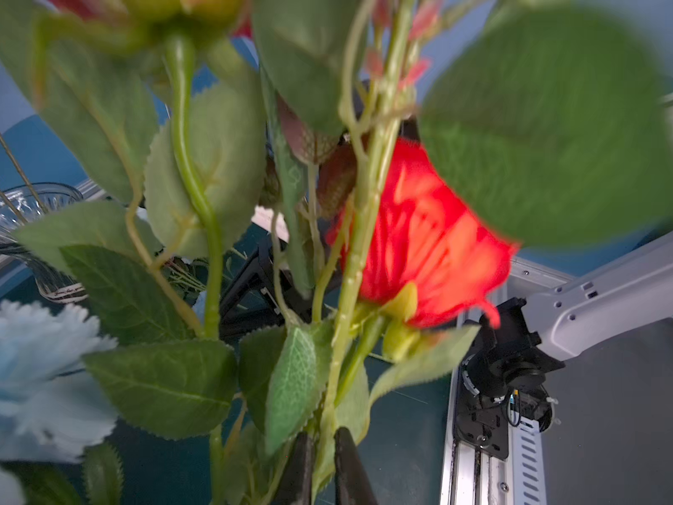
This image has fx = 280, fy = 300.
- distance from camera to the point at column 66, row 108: 7.7 cm
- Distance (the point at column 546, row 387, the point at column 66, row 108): 59.0 cm
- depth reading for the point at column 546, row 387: 44.3 cm
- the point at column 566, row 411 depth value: 42.4 cm
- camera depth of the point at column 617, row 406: 44.1 cm
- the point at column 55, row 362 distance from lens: 7.4 cm
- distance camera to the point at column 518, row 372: 34.3 cm
